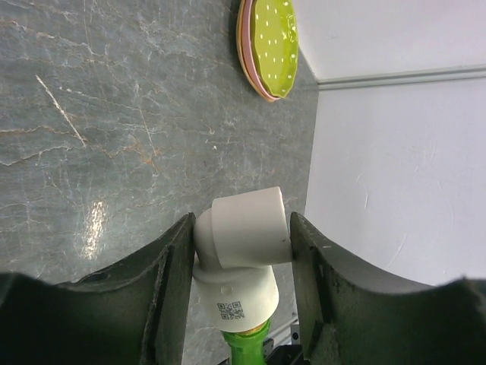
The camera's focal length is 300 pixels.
Q1. I'd like to know the width of the white plastic elbow fitting at pixel (241, 239). In mm, please.
A1. 46 millimeters

Q2. Could you check which is nearer to the camera, the green stem at pixel (247, 346) or the white plastic elbow fitting at pixel (241, 239)?
A2. the white plastic elbow fitting

